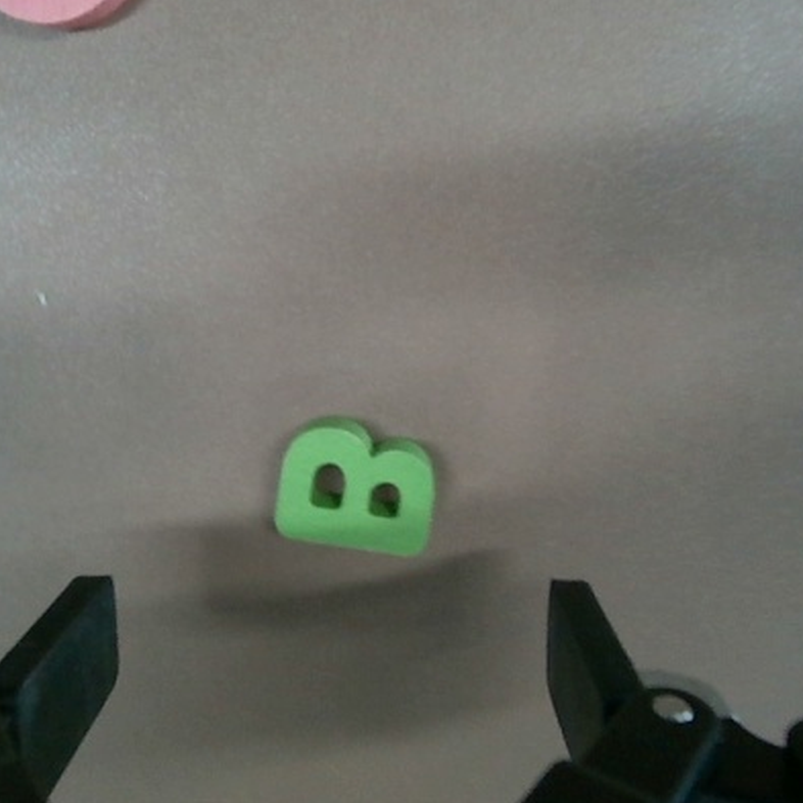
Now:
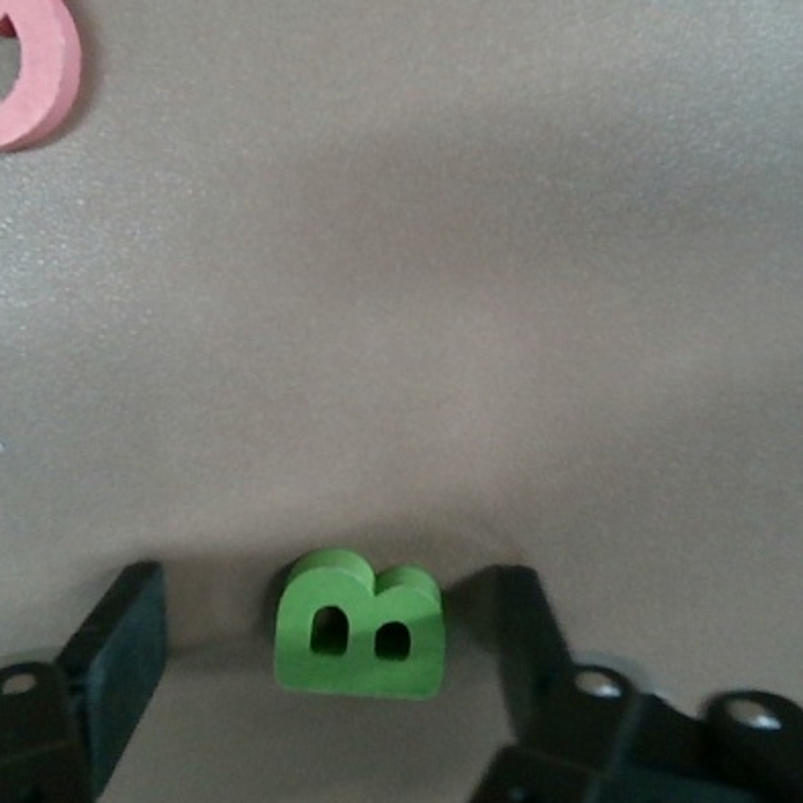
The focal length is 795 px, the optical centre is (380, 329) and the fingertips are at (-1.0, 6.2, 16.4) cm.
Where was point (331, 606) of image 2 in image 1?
[331, 464]
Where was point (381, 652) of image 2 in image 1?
[373, 510]
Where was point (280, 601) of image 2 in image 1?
[286, 455]
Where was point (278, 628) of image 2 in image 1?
[282, 479]
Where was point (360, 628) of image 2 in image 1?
[356, 485]
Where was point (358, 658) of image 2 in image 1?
[352, 514]
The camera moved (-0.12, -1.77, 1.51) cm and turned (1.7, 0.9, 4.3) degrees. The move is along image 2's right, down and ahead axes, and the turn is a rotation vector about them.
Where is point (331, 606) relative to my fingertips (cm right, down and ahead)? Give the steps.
Same point in image 1: (331, 464)
Lens distortion: small
Without the rotation = (331, 464) rotated by (-1.7, -0.9, -4.3) degrees = (329, 492)
Shift in y = 492 - 606 = -114 px
Pixels from centre = 492 - 329 = 163 px
Depth = (focal length * move down - pixels from centre * move ahead) / shift = (795 * (-1.77) - 163 * 1.51) / (-114) = (-1407.15 - 246.13) / (-114) = -1653.28 / (-114) = 14.5 cm
Right of the camera = (x - centre x) * depth / focal length = (331 - 380) * 14.5 / 795 = -0.9 cm
Down from the camera = (y - centre y) * depth / focal length = (606 - 329) * 14.5 / 795 = 5.1 cm
Offset = (right, down, depth) - fingertips = (-0.9, 5.1, 14.5) - (-1.0, 6.2, 16.4) = (0.1, -1.1, -1.9) cm
Would closing now pinch that exact spot? maybe
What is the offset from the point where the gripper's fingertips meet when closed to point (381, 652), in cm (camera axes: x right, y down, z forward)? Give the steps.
Same point in image 1: (373, 510)
Lens distortion: small
Without the rotation = (373, 510) rotated by (-1.7, -0.9, -4.3) degrees = (375, 535)
Shift in y = 535 - 652 = -117 px
Pixels from centre = 535 - 329 = 206 px
Depth = (focal length * move down - pixels from centre * move ahead) / shift = (795 * (-1.77) - 206 * 1.51) / (-117) = (-1407.15 - 311.06) / (-117) = -1718.21 / (-117) = 14.7 cm
Right of the camera = (x - centre x) * depth / focal length = (381 - 380) * 14.7 / 795 = 0.0 cm
Down from the camera = (y - centre y) * depth / focal length = (652 - 329) * 14.7 / 795 = 6.0 cm
Offset = (right, down, depth) - fingertips = (0.0, 6.0, 14.7) - (-1.0, 6.2, 16.4) = (1.0, -0.2, -1.7) cm
Would closing now pinch that exact spot? yes
